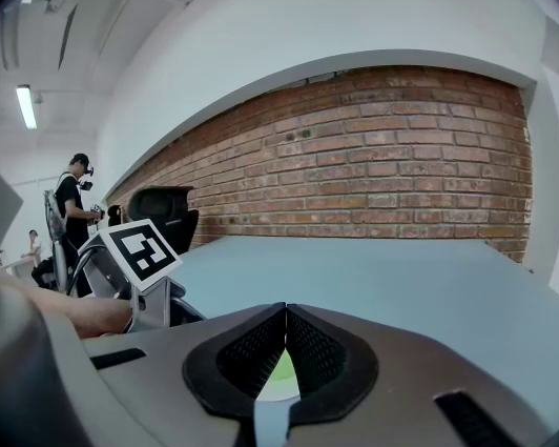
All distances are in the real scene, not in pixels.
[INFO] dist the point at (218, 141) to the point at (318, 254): 77.3 cm
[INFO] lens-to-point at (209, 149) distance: 82.2 cm
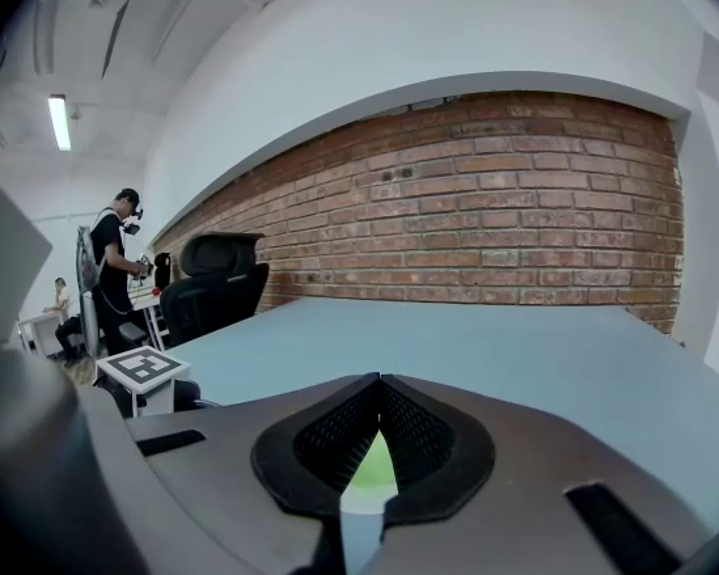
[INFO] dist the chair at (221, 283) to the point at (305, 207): 44.0 cm
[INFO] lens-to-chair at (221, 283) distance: 62.5 cm
